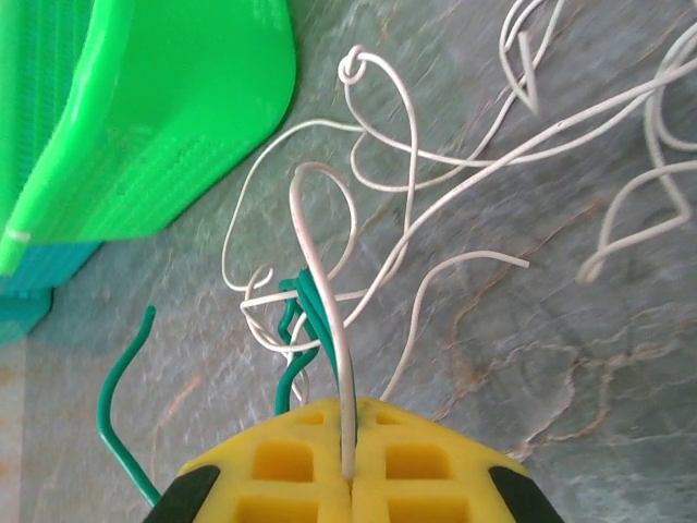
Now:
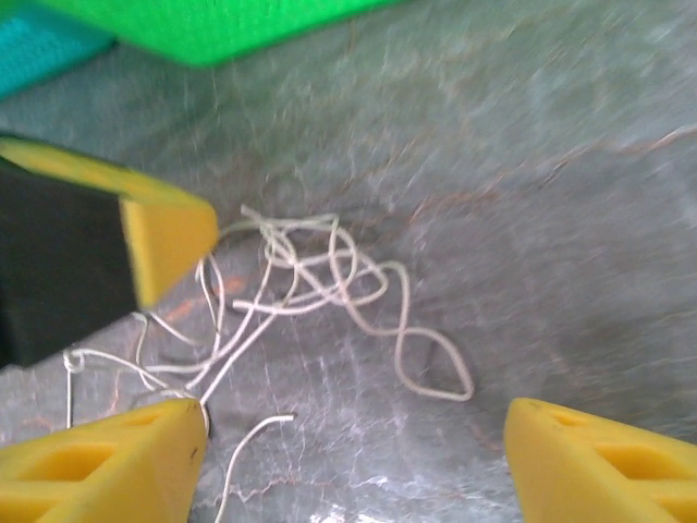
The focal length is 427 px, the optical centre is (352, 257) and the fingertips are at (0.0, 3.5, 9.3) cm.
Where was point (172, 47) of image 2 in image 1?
[132, 232]
